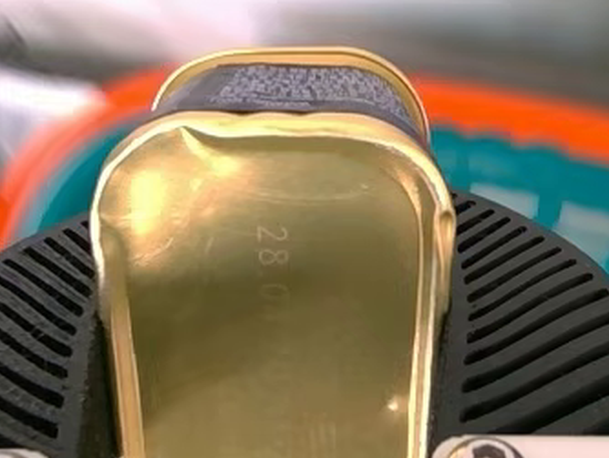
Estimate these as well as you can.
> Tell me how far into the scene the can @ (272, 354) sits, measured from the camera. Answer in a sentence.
I'd say 10.2cm.
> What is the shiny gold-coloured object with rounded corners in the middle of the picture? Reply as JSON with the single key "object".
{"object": "metal can"}
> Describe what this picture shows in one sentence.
A gold-coloured metal can with rounded corners is seen up close between black ribbed gripper fingers, with a blurry orange and teal object behind it.
